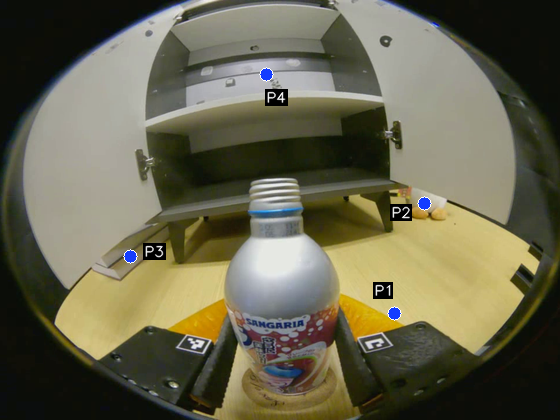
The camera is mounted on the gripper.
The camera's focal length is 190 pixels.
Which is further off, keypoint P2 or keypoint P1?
keypoint P2
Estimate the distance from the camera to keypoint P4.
17.5 inches
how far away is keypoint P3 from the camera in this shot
12.5 inches
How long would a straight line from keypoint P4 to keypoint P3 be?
27.3 inches
